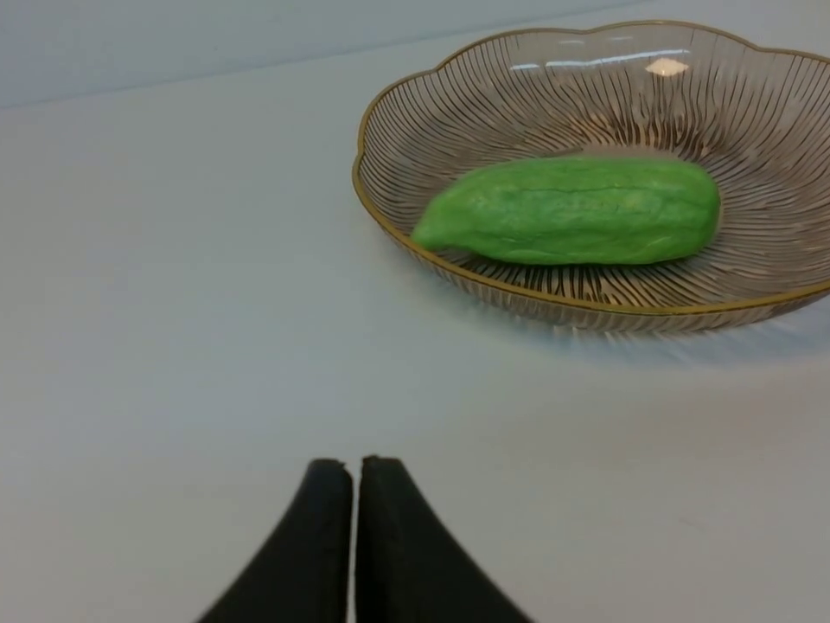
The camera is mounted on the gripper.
Q1. Depth of the plate from the viewer? Use centimeters. Just the number.
A1. 39.3

Q2. Determine whether the vegetable is wider than 10 centimeters.
A2. No.

Q3. how long the vegetable is? Use centimeters. Just the number.
A3. 12.0

Q4. I want to know how far the vegetable at x=573, y=210 is from the plate at x=776, y=104. Use centimeters. Just the number.
A4. 16.0

